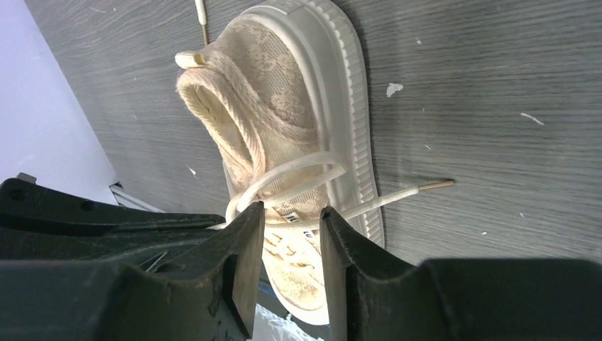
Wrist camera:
The remaining forward travel before the fingers are even with the shoe is 39 millimetres.
